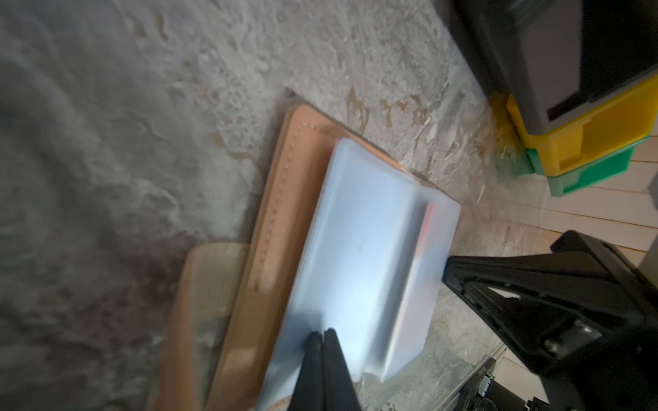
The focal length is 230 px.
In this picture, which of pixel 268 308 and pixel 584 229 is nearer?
pixel 268 308

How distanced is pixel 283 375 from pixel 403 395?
0.161m

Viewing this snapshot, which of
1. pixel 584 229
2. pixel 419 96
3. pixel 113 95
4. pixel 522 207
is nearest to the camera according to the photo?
pixel 113 95

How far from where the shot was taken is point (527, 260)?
0.469ft

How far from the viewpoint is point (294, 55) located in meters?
0.067

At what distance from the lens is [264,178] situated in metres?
0.069

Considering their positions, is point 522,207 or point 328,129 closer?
point 328,129

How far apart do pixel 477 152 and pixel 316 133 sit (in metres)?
0.155

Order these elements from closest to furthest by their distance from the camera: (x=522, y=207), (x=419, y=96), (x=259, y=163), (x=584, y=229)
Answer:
(x=259, y=163)
(x=419, y=96)
(x=522, y=207)
(x=584, y=229)

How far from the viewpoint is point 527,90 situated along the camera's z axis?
117 millimetres

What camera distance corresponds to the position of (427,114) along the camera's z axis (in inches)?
4.64

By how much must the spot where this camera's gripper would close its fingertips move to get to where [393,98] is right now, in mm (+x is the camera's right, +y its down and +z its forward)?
(30, -95, 4)

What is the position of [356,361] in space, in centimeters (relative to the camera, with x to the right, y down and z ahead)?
(1.7, 6.9, 11.2)

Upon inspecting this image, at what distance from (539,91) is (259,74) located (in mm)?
143

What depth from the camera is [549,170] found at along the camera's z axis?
21.5 cm

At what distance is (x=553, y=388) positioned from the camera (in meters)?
0.133

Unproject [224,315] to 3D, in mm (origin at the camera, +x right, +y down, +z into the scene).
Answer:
(-30, 30, 71)

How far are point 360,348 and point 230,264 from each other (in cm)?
7.8

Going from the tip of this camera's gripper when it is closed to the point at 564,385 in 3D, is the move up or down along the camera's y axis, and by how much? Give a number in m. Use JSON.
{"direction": "down", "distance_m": 0.041}

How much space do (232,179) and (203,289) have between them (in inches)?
1.19

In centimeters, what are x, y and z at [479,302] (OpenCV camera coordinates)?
(10.1, 5.6, 14.8)

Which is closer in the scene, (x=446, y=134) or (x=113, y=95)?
(x=113, y=95)

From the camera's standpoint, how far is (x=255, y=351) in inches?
3.04

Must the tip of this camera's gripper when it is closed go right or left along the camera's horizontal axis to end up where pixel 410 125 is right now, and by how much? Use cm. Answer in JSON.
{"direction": "right", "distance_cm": 4.2}

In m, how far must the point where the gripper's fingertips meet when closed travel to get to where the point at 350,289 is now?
0.023

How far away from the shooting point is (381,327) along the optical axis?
0.118 meters

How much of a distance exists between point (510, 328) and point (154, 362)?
0.181 meters
